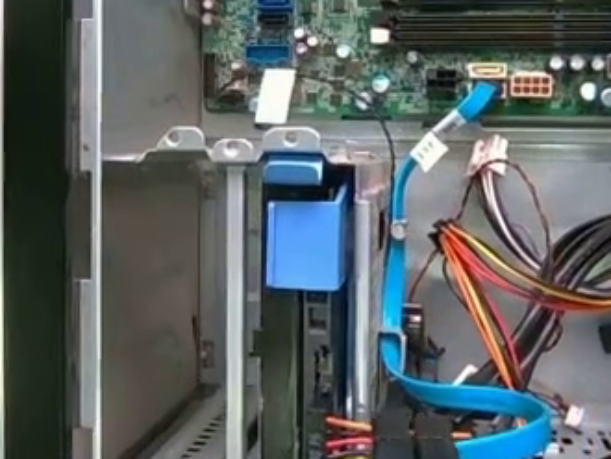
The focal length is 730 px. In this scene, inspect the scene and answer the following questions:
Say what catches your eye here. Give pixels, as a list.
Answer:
- blue cable (448,402)

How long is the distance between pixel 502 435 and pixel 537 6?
21.7cm

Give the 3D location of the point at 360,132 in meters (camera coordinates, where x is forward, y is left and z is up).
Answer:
(0.355, -0.027, 0.048)

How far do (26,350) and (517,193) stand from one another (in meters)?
0.228

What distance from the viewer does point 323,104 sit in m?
0.353

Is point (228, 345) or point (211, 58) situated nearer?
point (228, 345)

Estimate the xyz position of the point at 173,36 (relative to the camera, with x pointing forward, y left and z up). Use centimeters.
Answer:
(33.0, 6.0, 8.8)

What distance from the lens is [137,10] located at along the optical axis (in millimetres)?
294

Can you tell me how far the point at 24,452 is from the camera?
0.739ft

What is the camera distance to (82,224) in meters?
0.222

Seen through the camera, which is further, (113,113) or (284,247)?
(113,113)

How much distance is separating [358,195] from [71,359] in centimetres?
9.7

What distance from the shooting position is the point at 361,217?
0.738ft

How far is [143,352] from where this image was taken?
31.0cm

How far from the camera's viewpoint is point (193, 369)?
36.8 cm

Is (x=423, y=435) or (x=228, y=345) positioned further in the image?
(x=228, y=345)

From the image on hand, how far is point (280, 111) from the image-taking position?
0.969 feet

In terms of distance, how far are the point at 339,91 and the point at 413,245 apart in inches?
3.28
